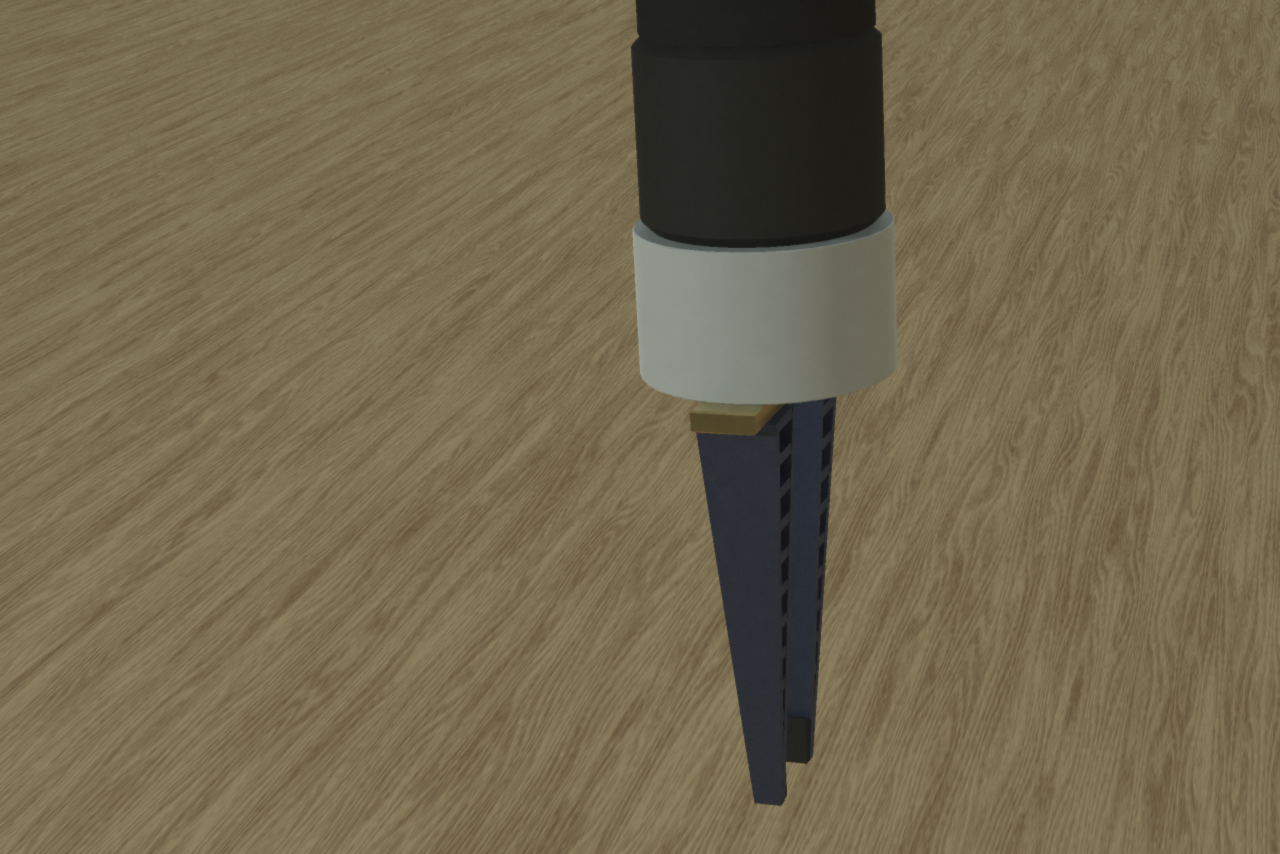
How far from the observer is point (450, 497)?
1.65 m

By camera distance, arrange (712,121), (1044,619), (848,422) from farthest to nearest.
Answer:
(848,422)
(1044,619)
(712,121)

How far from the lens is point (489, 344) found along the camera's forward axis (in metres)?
1.99

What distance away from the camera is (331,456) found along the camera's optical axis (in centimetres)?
172.9

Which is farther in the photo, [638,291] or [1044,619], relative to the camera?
[1044,619]

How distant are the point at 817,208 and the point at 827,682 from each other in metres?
0.79

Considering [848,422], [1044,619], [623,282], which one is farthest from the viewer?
[623,282]

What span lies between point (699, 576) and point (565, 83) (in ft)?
5.37

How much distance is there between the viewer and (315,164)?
2.62 m

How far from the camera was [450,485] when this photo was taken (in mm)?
1674

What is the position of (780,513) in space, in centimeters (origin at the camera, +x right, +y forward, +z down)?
(3.8, 64.2, 2.3)

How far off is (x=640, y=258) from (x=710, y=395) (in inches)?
1.67

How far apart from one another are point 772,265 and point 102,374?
137.6cm

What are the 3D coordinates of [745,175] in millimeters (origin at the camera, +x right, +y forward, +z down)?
(27, 608, -65)

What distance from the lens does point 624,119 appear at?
285.2 cm

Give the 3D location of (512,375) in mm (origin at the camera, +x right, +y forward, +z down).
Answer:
(-103, 1911, -42)

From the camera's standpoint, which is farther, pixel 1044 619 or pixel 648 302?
pixel 1044 619

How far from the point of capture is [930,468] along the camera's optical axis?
171.3 cm

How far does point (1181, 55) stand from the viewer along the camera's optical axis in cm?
327.7

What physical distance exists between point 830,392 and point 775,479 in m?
0.03

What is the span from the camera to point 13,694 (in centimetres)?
135.2

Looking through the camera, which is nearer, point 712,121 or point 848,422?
point 712,121

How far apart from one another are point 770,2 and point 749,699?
0.20 metres
